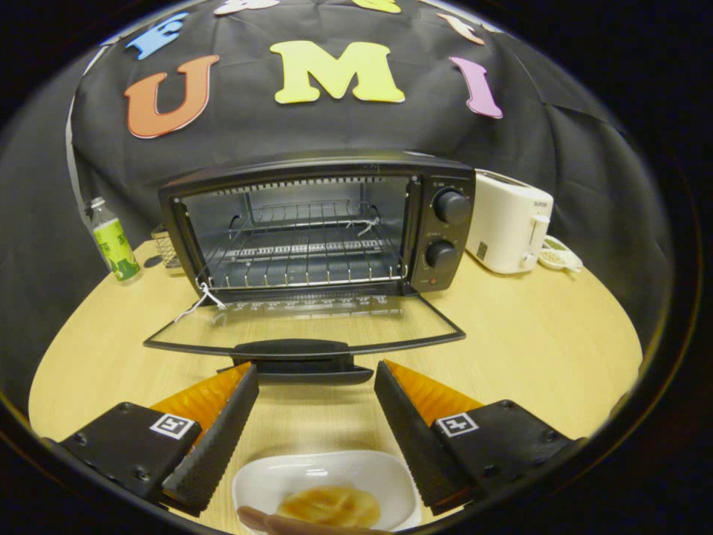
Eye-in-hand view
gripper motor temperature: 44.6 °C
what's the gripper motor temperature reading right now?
the gripper motor is at 44.6 °C.
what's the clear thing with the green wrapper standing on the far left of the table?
a plastic bottle
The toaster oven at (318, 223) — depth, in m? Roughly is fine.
0.42 metres
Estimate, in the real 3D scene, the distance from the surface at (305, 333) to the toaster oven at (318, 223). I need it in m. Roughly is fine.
0.24 metres
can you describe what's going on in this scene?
a gripper with two black and orange fingers is reaching over a light wooden table, with a white dish of food just below it. in front of it sits a black countertop oven with its door hanging open, with a bottle on one side and a white appliance on the other. colourful letters are stuck on the dark cloth behind.
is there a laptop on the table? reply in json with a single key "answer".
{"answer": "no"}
